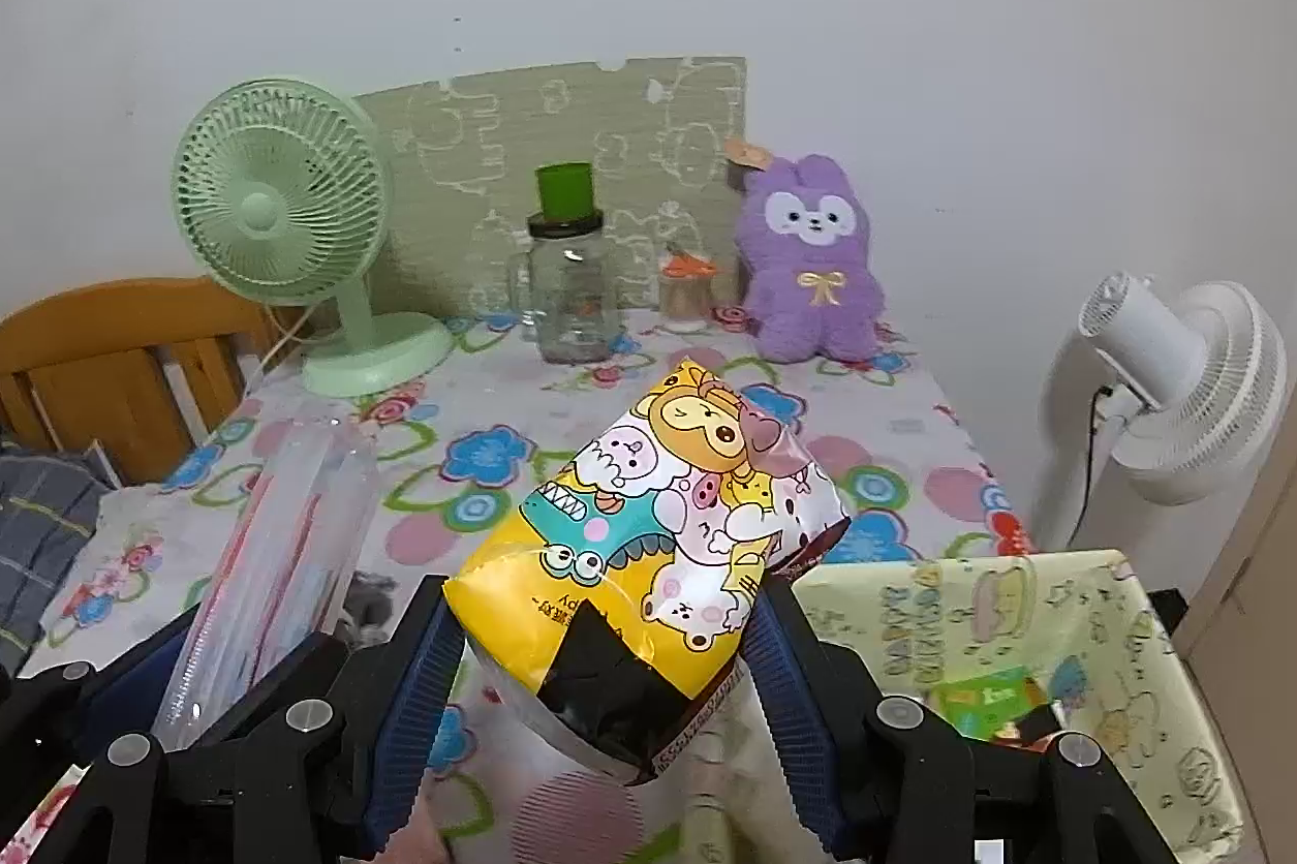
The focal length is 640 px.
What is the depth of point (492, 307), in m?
0.74
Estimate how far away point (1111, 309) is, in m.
0.52
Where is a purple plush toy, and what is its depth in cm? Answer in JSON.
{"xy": [801, 236], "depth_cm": 56.0}
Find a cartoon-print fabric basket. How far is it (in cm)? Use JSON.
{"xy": [1071, 618], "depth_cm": 22.7}
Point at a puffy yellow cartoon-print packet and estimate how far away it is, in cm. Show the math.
Position in the image: (606, 599)
Opposite edges: (547, 482), (738, 641)
Apparent span = sqrt((738 - 547)^2 + (641 - 482)^2) = 249 px
True span: about 4.4 cm
Distance = focal length * true span / apparent span = 640 * 4.4 / 249 = 11.3 cm
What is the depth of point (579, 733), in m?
0.09
